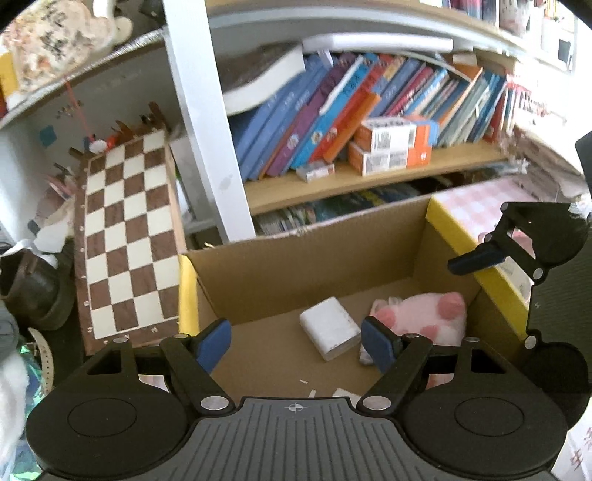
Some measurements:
Q1. Suppose a camera move to centre the chessboard at pixel (126, 237) is too small. Which side of centre will the chessboard at pixel (126, 237) still be on, left or right?
(A) left (B) right
A1. A

Q2. A robot computes the horizontal offset from the white block at pixel (329, 328) to the white upright post at pixel (207, 122) in image pixels, with x increasing rightward. Is that offset positive or negative?
(A) positive (B) negative
A2. B

Q3. If the white block at pixel (329, 328) is struck on the side facing toward the pink plush paw at pixel (429, 318), which way does it get knocked from the camera's view, right or left?
(A) right (B) left
A3. B

Q4. Would the centre of the photo get closer to the pink plush paw at pixel (429, 318) if the pink plush paw at pixel (429, 318) were nudged slightly leftward?
(A) yes (B) no
A4. A

Q5. Consider two claims. First: the pink plush paw at pixel (429, 318) is farther from the lens than the bookshelf at pixel (370, 174). Second: the bookshelf at pixel (370, 174) is farther from the lens than the pink plush paw at pixel (429, 318). Which one is wrong, the first claim or the second claim?
(A) the first claim (B) the second claim
A5. A

Q6. To slide the bookshelf at pixel (370, 174) toward the white upright post at pixel (207, 122), which way do I push it, left or right, from the camera's view?
(A) right (B) left
A6. B

